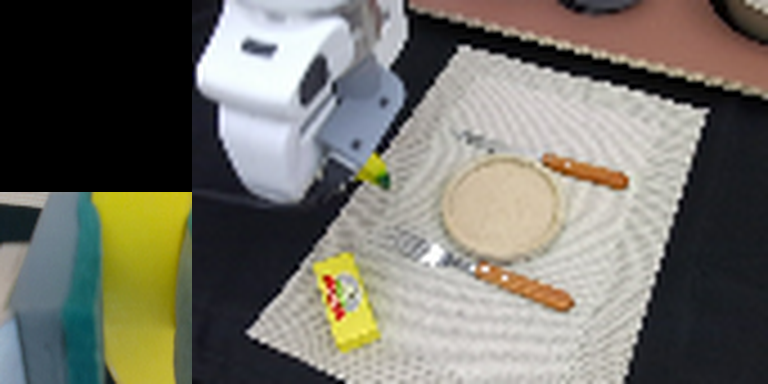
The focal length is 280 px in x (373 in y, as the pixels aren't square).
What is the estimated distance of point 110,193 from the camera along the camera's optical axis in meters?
0.068

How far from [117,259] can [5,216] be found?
0.118 meters

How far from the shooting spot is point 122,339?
0.263ft

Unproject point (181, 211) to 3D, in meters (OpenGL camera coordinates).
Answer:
(0.021, 0.014, -0.068)

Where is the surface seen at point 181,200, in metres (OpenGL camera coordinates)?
(0.021, 0.016, -0.067)

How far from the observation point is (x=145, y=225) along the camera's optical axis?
69mm

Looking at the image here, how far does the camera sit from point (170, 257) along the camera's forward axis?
7.1 centimetres

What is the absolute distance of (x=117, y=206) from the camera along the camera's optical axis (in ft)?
0.225

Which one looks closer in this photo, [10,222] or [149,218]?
[149,218]

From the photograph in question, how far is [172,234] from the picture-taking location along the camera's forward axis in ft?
0.228

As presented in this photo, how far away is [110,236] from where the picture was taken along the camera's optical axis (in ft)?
0.232

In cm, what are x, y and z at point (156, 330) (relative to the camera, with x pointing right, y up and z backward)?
(1.7, -0.9, -7.9)

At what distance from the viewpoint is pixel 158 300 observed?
0.076 meters

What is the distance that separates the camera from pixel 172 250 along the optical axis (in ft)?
0.232

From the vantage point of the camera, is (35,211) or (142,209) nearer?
(142,209)

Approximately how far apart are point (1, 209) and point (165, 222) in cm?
12.7

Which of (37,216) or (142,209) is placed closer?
(142,209)
